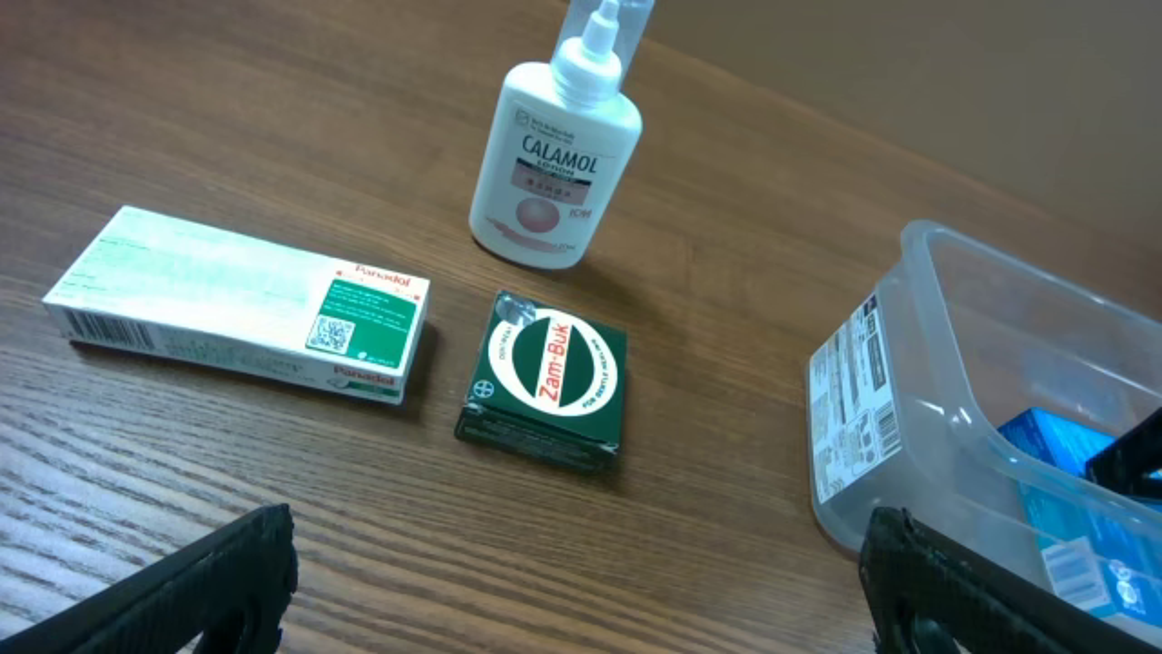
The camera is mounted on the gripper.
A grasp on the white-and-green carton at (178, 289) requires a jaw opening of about 5.2 cm.
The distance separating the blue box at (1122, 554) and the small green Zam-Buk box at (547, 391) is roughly 27.1 cm.
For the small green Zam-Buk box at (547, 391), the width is 6.0 cm.
